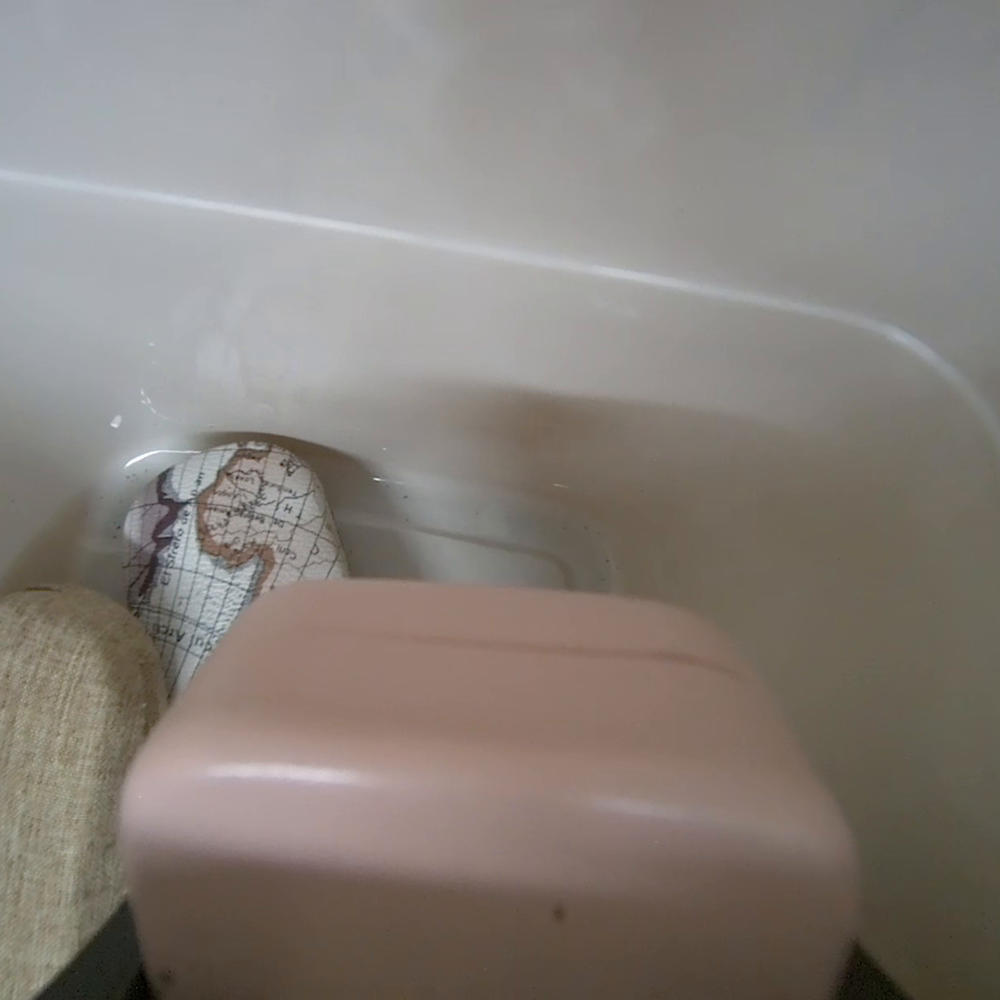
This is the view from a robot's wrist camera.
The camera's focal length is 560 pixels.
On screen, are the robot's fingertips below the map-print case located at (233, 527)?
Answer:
yes
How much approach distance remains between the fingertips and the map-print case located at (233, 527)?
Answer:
6.9 centimetres
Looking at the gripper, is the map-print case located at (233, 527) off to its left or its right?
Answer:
left
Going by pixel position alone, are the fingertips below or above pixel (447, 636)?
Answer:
below
